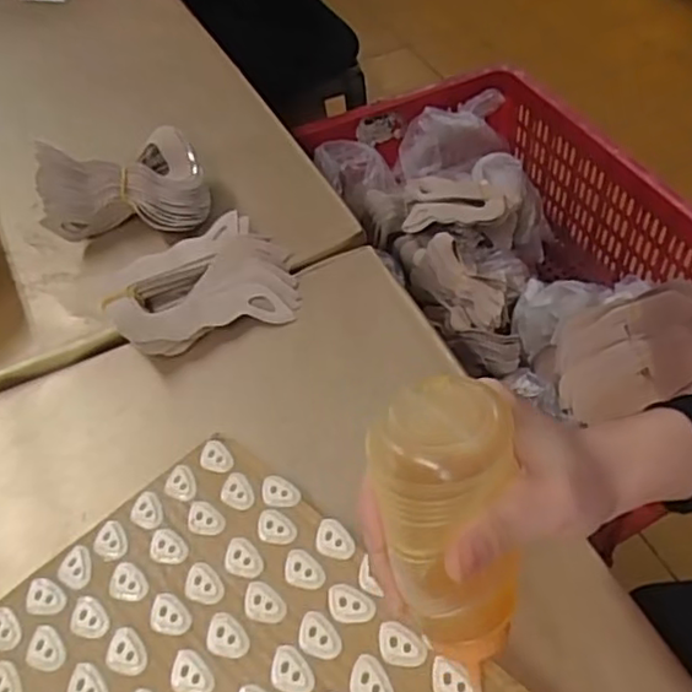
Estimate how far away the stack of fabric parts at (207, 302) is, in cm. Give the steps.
Opposite edges: (102, 309), (287, 255)
True size: about 13.4 cm
Apparent size = sqrt((287 - 102)^2 + (309 - 255)^2) = 193 px
Focal length: about 750 px
Distance = focal length * true size / apparent size = 750 * 13.4 / 193 = 52.1 cm
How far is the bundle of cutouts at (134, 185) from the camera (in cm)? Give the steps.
Opposite edges: (39, 197), (205, 177)
True size: about 12.5 cm
Apparent size = sqrt((205 - 39)^2 + (197 - 177)^2) = 167 px
Distance = focal length * true size / apparent size = 750 * 12.5 / 167 = 56.1 cm
